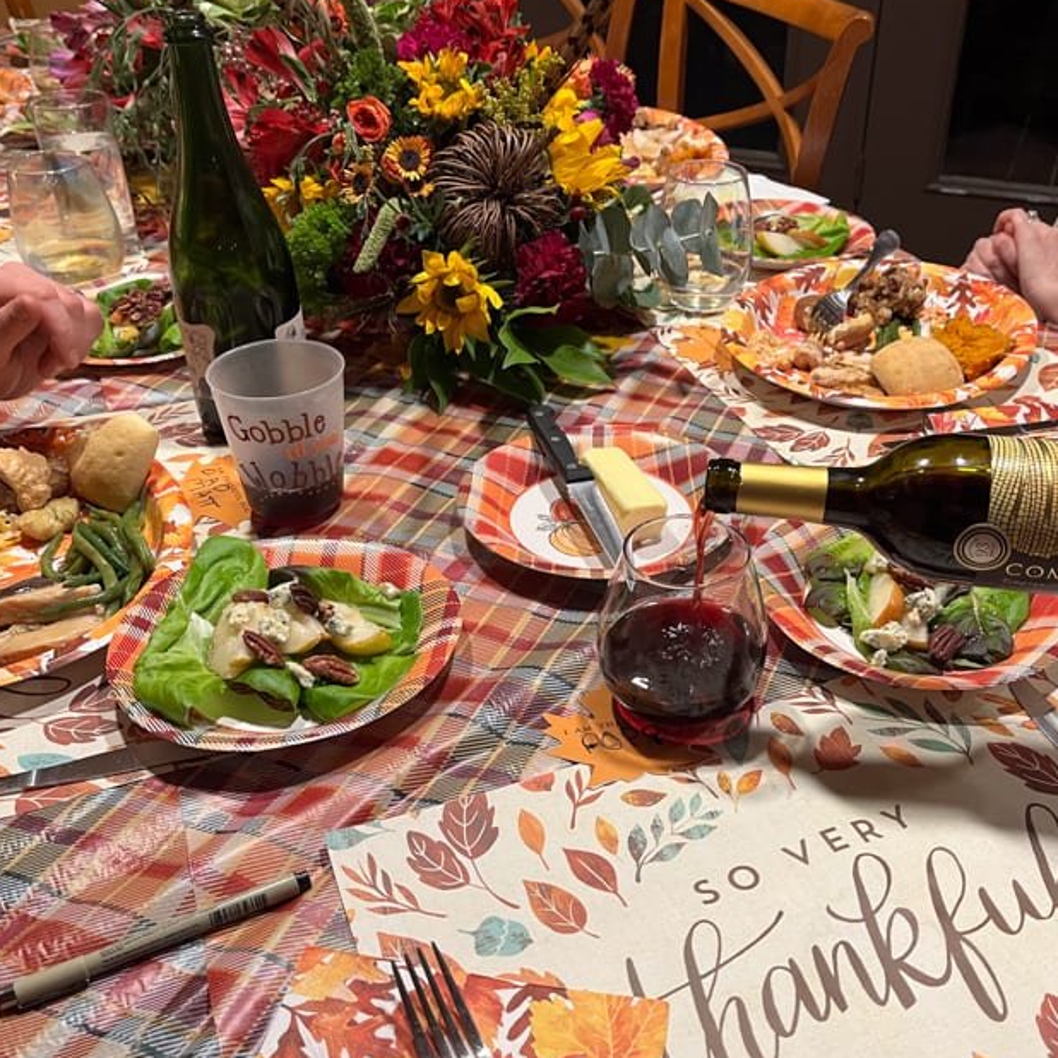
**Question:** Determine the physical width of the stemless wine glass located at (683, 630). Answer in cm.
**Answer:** approx. 7.9cm

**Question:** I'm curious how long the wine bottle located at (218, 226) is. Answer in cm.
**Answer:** approx. 27.6cm

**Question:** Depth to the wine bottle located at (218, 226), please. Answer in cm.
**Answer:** approx. 89.9cm

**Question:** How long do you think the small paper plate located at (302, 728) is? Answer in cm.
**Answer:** approx. 18.1cm

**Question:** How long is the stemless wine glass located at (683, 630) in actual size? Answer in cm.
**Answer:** approx. 11.1cm

